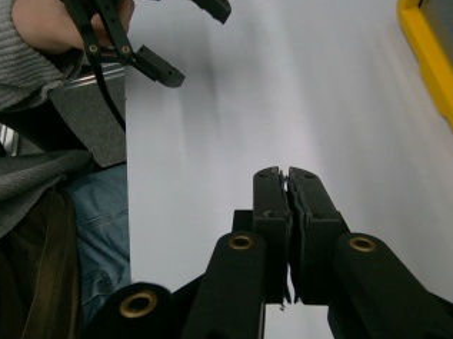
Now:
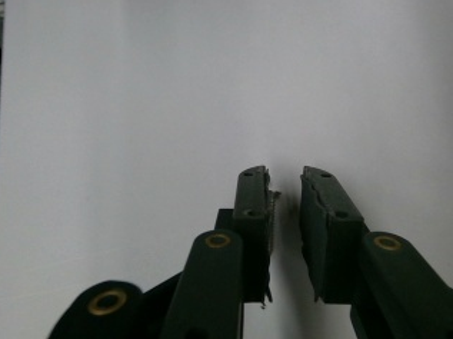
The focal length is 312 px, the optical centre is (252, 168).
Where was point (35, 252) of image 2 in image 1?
[150, 255]
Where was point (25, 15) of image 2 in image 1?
[135, 142]
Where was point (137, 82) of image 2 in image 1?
[193, 176]
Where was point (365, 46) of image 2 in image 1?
[294, 160]
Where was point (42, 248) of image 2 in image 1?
[153, 253]
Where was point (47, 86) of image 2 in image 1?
[150, 178]
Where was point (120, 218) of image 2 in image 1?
[189, 238]
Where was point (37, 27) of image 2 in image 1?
[142, 148]
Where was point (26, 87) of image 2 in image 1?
[139, 179]
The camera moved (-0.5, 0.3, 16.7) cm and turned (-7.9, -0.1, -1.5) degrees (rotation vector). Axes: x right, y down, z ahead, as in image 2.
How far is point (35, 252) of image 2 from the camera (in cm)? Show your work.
In image 1: (150, 255)
Lens distortion: small
Corrected for the turn = (150, 255) rotated by (7.9, 0.1, 1.5) degrees = (152, 207)
Parallax in x = 152 - 35 = 117 px
Pixels from centre = 152 - 252 = -100 px
Depth = (focal length * move right - pixels from centre * move ahead) / parallax = (312 * (-0.5) - (-100) * 16.7) / 117 = (-156 - (-1670)) / 117 = 1514 / 117 = 12.9 cm
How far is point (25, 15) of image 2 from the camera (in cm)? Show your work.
In image 1: (135, 142)
Lens distortion: small
Corrected for the turn = (135, 142) rotated by (7.9, 0.1, 1.5) degrees = (134, 95)
Parallax in x = 134 - 25 = 109 px
Pixels from centre = 134 - 252 = -118 px
Depth = (focal length * move right - pixels from centre * move ahead) / parallax = (312 * (-0.5) - (-118) * 16.7) / 109 = (-156 - (-1970.6)) / 109 = 1814.6 / 109 = 16.6 cm
